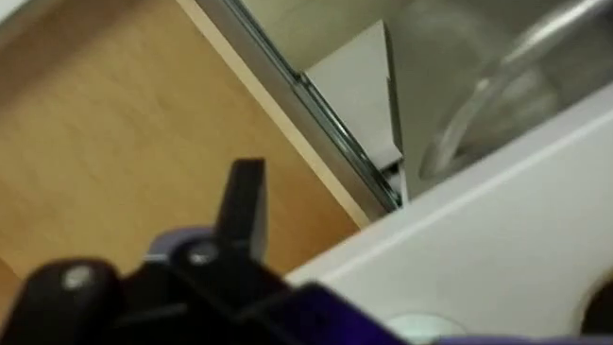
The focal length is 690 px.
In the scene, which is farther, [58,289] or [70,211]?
[70,211]

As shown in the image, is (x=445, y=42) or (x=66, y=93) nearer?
(x=66, y=93)

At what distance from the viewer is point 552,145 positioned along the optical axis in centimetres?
47.9

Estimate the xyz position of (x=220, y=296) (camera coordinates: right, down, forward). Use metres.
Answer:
(-0.013, 0.018, 0.107)

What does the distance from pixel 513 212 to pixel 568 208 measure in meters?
0.038

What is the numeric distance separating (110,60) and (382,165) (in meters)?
0.287

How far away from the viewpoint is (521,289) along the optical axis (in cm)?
53.0

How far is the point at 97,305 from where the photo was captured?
0.104 meters

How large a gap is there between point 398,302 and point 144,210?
0.990 feet

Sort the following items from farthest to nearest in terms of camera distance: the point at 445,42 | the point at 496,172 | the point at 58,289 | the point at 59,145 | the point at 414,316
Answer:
the point at 445,42 → the point at 59,145 → the point at 414,316 → the point at 496,172 → the point at 58,289

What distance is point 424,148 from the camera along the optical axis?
0.646 m

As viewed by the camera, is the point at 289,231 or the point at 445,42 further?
the point at 445,42

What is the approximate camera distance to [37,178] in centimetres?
71.0

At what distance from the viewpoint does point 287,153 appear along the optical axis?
674mm

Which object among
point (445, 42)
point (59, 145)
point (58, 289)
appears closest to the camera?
point (58, 289)

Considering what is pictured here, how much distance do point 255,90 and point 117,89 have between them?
18.7cm

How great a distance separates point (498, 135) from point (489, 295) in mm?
127

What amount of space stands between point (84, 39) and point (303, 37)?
761 mm

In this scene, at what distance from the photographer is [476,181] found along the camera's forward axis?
50.5 centimetres

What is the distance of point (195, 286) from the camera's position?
109mm

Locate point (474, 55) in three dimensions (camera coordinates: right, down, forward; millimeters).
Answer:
(196, -137, 796)

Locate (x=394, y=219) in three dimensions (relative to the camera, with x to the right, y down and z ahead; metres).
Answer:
(0.068, 0.036, 0.541)

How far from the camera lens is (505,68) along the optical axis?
1.784 ft
